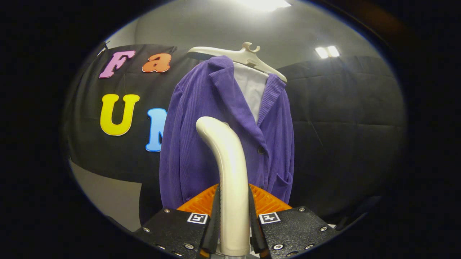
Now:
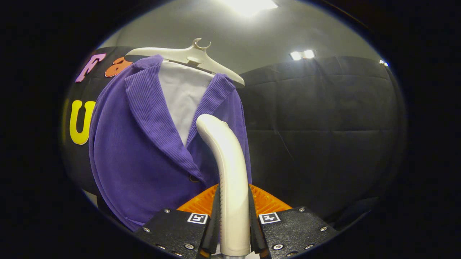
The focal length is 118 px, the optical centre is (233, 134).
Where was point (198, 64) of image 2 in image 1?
[255, 65]
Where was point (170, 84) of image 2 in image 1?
[241, 80]
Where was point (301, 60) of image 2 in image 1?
[328, 59]
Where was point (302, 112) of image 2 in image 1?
[331, 106]
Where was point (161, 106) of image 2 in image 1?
[241, 98]
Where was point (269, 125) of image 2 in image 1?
[304, 117]
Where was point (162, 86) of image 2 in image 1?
[237, 82]
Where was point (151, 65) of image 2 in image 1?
[228, 65]
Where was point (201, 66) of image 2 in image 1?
[256, 66]
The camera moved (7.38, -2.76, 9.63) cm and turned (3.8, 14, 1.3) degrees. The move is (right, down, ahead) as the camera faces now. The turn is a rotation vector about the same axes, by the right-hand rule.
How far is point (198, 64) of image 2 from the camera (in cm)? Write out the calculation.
In image 1: (255, 65)
Lens distortion: too large to triangulate
Depth ≈ 25.0 cm
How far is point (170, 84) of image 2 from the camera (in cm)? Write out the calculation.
In image 1: (241, 80)
Lens distortion: too large to triangulate
Depth ≈ 19.6 cm
